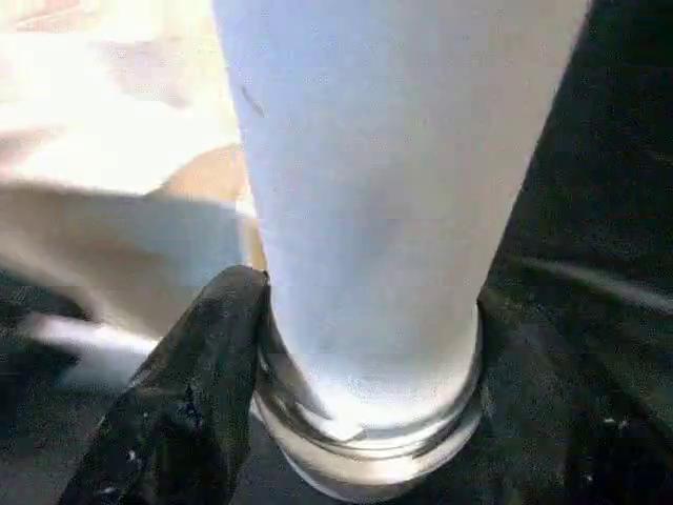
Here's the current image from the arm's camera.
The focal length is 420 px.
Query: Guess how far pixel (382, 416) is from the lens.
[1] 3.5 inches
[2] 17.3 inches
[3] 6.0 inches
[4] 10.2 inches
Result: 1
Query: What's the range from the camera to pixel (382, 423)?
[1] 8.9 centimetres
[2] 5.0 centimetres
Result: 1
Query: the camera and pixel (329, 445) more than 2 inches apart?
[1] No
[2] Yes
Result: 2
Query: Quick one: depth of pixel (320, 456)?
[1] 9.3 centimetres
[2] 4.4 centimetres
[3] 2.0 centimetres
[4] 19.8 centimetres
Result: 1
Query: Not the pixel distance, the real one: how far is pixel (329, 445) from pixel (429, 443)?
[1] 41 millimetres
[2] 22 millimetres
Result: 2
